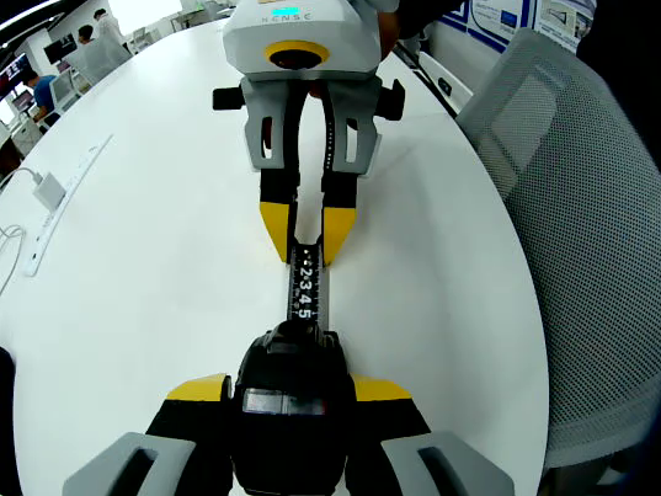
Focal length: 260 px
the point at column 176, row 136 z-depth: 29.3 centimeters
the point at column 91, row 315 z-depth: 16.0 centimeters
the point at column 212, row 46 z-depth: 58.6 centimeters
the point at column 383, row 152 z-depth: 26.8 centimeters
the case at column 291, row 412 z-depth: 7.0 centimeters
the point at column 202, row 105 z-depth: 33.9 centimeters
